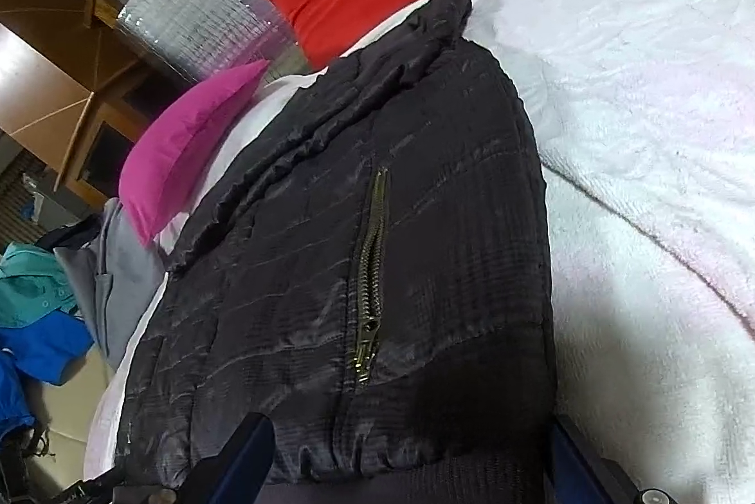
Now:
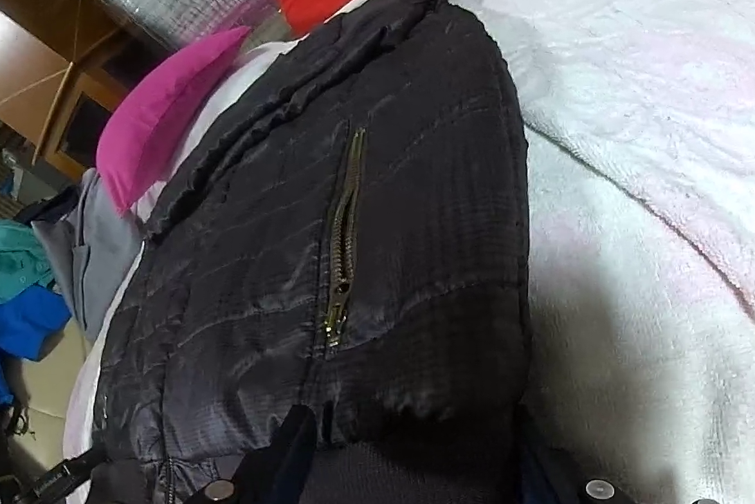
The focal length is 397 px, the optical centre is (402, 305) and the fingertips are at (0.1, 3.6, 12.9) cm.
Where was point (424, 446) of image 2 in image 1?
[452, 475]
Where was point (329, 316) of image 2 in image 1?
[358, 352]
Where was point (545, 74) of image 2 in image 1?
[559, 112]
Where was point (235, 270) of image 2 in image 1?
[263, 305]
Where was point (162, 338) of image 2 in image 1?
[189, 369]
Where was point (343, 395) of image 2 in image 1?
[375, 429]
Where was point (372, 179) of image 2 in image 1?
[397, 219]
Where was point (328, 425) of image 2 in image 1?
[359, 457]
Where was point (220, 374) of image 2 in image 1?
[251, 407]
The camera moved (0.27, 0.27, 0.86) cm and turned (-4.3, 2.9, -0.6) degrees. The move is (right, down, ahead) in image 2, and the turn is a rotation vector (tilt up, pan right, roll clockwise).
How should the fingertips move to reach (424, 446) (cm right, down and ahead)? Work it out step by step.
In image 1: (452, 475)
Lens distortion: small
Without the rotation = (452, 475) rotated by (4.3, -2.9, 0.6) degrees = (429, 440)
Shift in y = 440 − 446 = -6 px, too small to triangulate
Depth ≈ 11.3 cm
Right of the camera ≈ 0.6 cm
Down from the camera ≈ 4.2 cm
Offset = (right, down, depth) − fingertips = (0.6, 4.2, 11.3) − (0.1, 3.6, 12.9) = (0.5, 0.6, -1.6) cm
Would closing now pinch that exact spot? yes
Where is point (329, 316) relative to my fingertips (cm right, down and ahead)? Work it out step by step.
In image 1: (358, 352)
Lens distortion: small
Without the rotation = (358, 352) rotated by (4.3, -2.9, 0.6) degrees = (338, 322)
Shift in x = 338 − 329 = 9 px, too small to triangulate
Depth ≈ 15.9 cm
Right of the camera = (x − centre x) × depth ÷ focal length = (329 − 402) × 15.9 ÷ 397 = -2.9 cm
Down from the camera = (y − centre y) × depth ÷ focal length = (316 − 305) × 15.9 ÷ 397 = 0.4 cm
Offset = (right, down, depth) − fingertips = (-2.9, 0.4, 15.9) − (0.1, 3.6, 12.9) = (-3.0, -3.2, 3.0) cm
Would closing now pinch that exact spot? no
